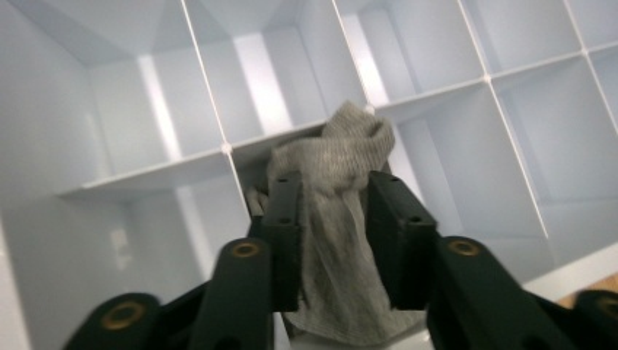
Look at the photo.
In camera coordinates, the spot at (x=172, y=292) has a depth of 154 millimetres.
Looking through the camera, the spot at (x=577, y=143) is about 167 millimetres away.
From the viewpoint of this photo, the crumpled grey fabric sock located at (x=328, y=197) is 104 millimetres away.
